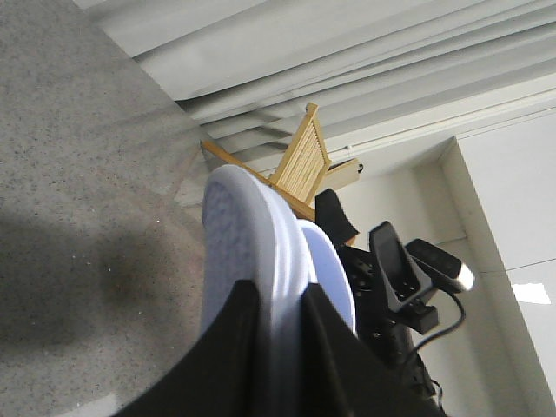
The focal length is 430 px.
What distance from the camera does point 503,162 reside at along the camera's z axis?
4.836ft

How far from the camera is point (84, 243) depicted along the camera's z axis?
444mm

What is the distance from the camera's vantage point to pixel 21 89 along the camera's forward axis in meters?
0.411

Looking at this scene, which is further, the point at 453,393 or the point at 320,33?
the point at 453,393

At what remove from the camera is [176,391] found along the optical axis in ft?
0.216

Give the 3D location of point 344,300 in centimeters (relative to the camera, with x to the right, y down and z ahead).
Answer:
(3.0, 5.0, 19.7)

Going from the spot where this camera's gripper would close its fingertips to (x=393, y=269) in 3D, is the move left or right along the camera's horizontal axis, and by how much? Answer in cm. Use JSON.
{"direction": "right", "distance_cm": 9.6}

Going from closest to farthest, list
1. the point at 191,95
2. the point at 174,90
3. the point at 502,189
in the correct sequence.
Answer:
the point at 174,90 → the point at 191,95 → the point at 502,189

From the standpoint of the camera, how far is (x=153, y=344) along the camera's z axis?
0.527m

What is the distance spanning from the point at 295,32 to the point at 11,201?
0.546m

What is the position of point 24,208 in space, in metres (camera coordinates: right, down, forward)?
(-0.219, 0.015, 0.373)

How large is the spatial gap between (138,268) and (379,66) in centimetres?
66.6

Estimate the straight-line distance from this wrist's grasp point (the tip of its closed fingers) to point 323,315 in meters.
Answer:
0.026

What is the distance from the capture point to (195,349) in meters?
0.079

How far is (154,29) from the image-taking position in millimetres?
653

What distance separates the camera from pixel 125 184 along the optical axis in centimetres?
56.5

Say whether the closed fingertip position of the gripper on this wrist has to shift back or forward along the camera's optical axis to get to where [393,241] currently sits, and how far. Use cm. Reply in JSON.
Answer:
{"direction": "forward", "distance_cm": 23.4}

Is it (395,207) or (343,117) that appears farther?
(395,207)

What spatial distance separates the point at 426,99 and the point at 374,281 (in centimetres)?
92.6

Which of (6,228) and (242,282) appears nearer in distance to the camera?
(242,282)

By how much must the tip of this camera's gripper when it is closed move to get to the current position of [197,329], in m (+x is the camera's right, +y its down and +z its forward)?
(-0.126, 0.184, 0.556)

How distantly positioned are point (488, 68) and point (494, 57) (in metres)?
0.050

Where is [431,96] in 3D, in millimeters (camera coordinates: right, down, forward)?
(409, -253, 1154)

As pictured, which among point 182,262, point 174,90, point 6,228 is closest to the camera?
point 6,228

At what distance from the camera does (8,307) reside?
327 mm

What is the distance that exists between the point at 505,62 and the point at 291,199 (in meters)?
0.635

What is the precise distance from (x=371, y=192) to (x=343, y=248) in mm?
1547
